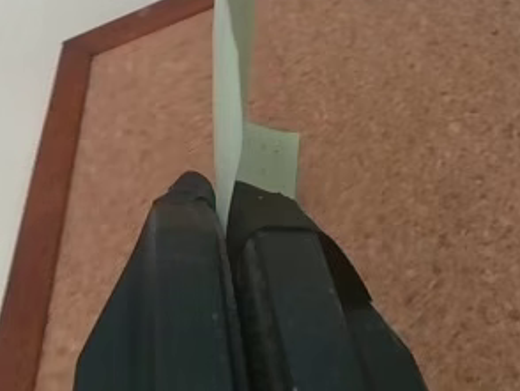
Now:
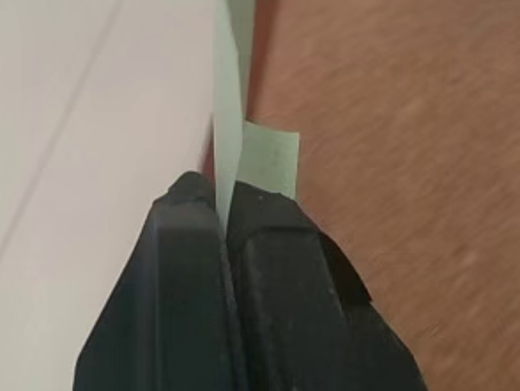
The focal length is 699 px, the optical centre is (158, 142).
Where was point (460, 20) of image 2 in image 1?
[273, 71]
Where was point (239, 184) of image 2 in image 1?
on the gripper
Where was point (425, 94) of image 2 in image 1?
hidden
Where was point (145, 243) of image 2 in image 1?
on the gripper
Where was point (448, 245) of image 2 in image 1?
hidden
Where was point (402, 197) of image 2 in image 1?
hidden
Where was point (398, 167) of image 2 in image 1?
hidden
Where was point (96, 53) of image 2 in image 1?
out of view
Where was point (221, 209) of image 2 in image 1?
on the gripper
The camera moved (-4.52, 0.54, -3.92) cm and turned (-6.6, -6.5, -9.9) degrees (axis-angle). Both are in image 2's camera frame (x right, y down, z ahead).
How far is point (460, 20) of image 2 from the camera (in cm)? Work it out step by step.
In image 1: (273, 71)
Lens distortion: small
With the camera's turn undone = (273, 71) rotated by (6.6, 6.5, 9.9) degrees = (377, 15)
Disparity in x = 377 - 460 = -83 px
Pixels from centre = 377 - 158 = 219 px
Depth = (focal length * move right - pixels from centre * move ahead) / disparity = (699 * (-4.52) - 219 * (-3.92)) / (-83) = (-3159.48 - (-858.48)) / (-83) = -2301 / (-83) = 27.7 cm
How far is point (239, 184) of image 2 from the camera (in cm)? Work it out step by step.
In image 1: it moves with the camera, so can't triangulate
Depth by eye: about 8.6 cm
